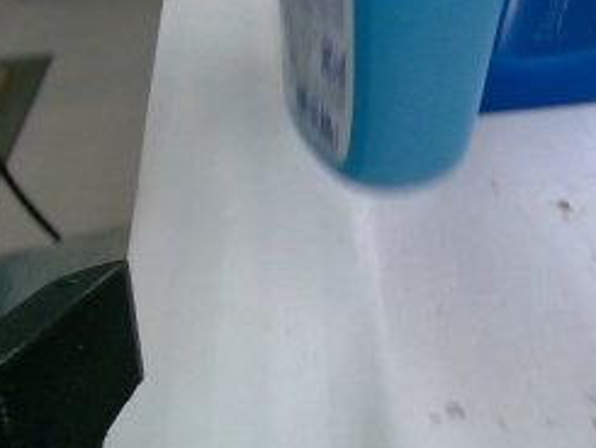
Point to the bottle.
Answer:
(383, 66)

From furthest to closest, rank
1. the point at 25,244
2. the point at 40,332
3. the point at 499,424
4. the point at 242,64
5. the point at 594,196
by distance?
the point at 25,244, the point at 242,64, the point at 594,196, the point at 499,424, the point at 40,332

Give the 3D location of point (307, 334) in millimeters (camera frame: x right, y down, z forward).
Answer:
(5, 56, 267)

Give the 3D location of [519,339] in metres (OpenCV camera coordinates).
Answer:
(0.110, 0.057, 0.252)

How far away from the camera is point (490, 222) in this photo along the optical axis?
0.980ft

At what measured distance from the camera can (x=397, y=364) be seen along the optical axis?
0.25 metres

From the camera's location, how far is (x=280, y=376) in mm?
255

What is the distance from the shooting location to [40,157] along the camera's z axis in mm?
1334

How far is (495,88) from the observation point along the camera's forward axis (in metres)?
0.34

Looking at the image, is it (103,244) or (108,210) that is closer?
(103,244)

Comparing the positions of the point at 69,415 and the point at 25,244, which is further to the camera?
the point at 25,244

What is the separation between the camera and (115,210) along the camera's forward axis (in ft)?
3.92

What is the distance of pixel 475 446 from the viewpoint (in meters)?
0.22

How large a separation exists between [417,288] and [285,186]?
4.22 inches

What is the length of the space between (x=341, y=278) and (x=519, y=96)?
0.588 ft

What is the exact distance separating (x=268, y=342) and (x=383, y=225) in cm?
9.5

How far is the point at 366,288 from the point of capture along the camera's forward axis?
28.0cm

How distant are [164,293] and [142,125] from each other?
1.14 meters
